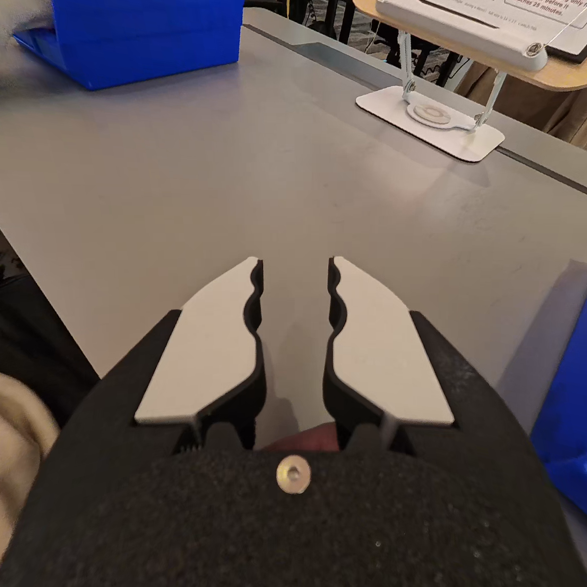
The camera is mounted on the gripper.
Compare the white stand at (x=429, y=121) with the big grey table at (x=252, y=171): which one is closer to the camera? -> big grey table
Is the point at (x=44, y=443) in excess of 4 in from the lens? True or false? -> True
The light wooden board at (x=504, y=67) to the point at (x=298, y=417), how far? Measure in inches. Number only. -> 16.7
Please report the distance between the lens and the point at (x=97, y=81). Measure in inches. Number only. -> 13.6
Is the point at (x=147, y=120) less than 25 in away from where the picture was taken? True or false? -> True
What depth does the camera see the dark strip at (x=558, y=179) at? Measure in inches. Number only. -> 15.8
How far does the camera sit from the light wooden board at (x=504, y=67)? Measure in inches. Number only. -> 11.8
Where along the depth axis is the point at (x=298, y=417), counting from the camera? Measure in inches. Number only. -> 6.8
